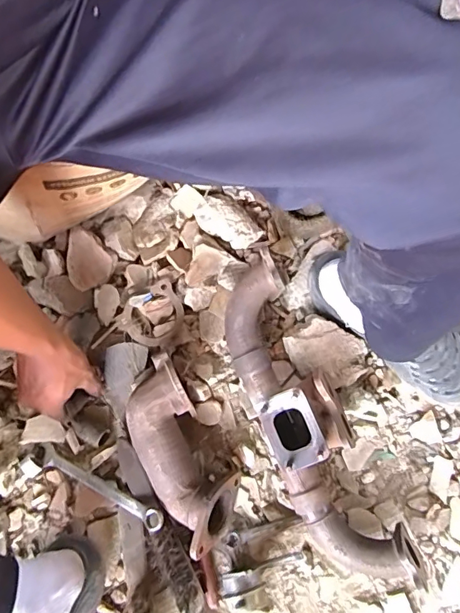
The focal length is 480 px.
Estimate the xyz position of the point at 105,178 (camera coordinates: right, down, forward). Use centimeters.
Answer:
(-14.0, -14.4, 54.4)

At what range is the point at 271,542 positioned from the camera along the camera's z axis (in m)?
0.648

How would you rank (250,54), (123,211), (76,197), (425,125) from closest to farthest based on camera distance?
(425,125) → (250,54) → (76,197) → (123,211)

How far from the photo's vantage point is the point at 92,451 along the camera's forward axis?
0.654 metres

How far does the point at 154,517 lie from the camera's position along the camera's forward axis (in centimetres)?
60.3

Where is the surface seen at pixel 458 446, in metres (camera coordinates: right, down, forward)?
(0.312, 0.191, 0.660)

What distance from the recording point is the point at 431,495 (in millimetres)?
656

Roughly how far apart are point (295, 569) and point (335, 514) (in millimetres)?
101

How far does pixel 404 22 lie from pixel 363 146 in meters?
0.051

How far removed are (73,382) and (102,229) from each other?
234 mm

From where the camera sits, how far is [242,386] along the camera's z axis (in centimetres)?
67.5

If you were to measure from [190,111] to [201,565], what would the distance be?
0.563 m

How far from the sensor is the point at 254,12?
0.803 ft

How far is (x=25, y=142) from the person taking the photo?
0.371 metres

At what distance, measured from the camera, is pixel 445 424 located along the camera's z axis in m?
0.664

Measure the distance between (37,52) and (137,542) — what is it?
559mm

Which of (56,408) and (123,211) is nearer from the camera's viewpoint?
(56,408)

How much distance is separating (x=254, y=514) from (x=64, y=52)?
57.0 centimetres

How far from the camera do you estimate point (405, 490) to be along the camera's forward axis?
66.2 cm

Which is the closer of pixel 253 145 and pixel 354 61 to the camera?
pixel 354 61

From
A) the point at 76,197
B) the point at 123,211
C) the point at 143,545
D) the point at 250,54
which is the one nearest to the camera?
the point at 250,54

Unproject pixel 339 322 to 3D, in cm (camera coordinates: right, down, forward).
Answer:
(15.0, 2.2, 66.5)

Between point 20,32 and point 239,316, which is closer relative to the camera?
point 20,32
